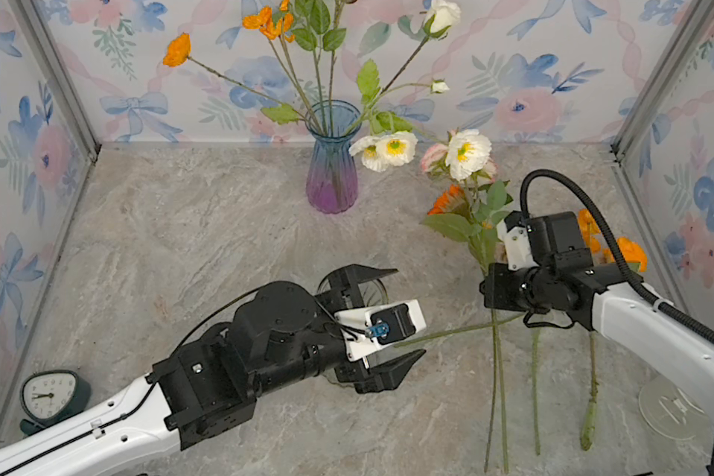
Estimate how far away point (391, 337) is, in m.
0.520
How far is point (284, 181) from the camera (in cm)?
117.8
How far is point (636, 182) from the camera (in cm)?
123.2
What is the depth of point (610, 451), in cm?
83.7
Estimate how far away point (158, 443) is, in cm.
47.6
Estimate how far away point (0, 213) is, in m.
0.914
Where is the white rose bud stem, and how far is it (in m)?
(441, 15), 0.836 m
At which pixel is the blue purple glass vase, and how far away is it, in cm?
(333, 171), 104.7 cm
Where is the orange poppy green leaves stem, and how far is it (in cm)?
(591, 408), 85.2 cm
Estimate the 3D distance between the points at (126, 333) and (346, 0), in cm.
67.7
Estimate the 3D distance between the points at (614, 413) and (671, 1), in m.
0.727
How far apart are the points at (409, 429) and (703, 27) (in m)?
0.876
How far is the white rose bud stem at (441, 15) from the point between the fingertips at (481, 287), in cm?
43.3
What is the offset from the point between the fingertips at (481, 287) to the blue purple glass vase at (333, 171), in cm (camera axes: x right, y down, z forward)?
-24.0, -19.7, 13.7
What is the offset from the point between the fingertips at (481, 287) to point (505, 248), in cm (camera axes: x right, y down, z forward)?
1.3, -7.0, -7.9
